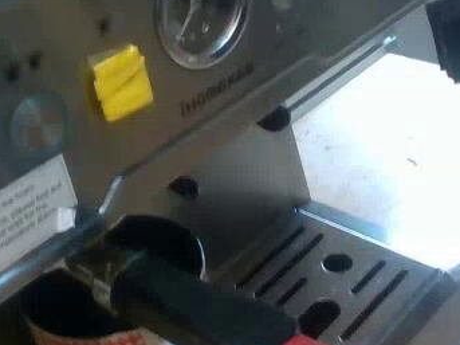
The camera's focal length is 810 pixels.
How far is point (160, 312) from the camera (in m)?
0.281
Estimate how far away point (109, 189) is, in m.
0.267
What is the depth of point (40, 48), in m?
0.230
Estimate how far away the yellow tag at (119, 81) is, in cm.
25.8
